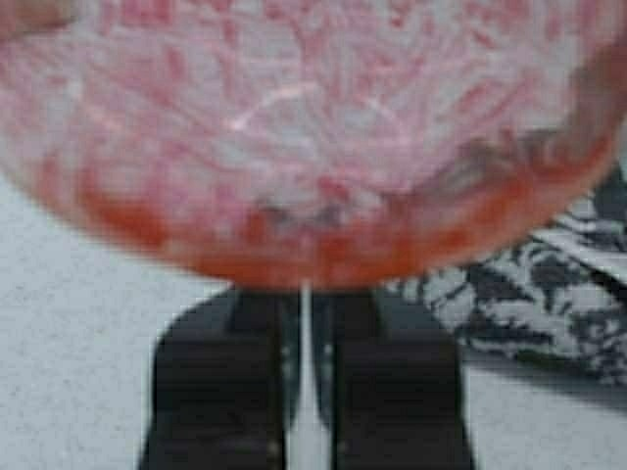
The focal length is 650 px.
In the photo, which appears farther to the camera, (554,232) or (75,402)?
(554,232)

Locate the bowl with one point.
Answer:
(303, 128)

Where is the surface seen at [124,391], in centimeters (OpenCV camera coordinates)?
(-6.4, 4.6, 21.8)

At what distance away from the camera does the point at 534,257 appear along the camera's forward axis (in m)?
0.27

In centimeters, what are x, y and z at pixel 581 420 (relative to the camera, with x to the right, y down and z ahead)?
(8.2, 5.1, 20.1)

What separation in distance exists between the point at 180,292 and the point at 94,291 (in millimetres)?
35

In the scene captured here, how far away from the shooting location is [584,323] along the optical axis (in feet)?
0.78

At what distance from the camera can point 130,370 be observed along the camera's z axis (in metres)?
0.23

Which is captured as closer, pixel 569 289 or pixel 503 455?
pixel 503 455

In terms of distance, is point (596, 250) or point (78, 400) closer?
point (78, 400)

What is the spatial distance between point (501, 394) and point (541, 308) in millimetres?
48

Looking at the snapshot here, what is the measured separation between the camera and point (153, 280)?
26.6 cm

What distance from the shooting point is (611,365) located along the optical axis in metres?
0.22

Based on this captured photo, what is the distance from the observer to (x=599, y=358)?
0.22m

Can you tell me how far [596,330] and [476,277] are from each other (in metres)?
0.05

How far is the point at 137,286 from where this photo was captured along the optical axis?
0.866 ft

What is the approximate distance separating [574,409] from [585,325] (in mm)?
42

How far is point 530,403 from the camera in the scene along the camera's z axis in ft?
0.68
